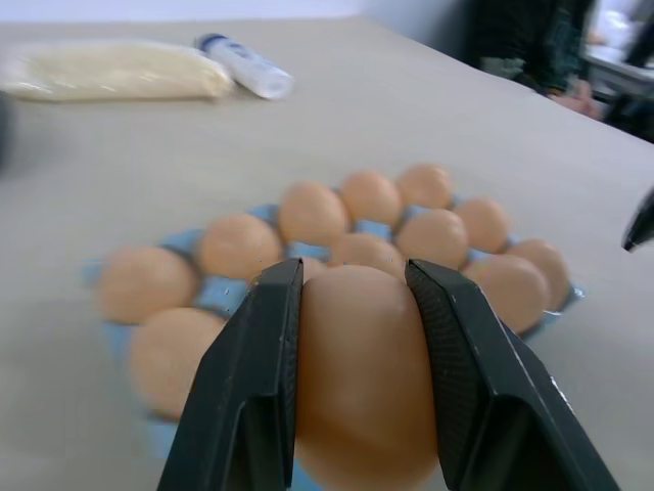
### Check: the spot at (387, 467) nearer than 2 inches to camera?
No

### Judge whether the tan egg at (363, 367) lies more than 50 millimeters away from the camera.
Yes

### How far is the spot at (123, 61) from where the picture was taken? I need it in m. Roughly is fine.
The depth is 0.37 meters.

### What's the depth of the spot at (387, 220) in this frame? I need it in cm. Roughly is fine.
I'd say 24 centimeters.

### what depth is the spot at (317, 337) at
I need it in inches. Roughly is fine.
3 inches or so.

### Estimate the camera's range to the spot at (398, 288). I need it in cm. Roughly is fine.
About 9 centimeters from the camera.

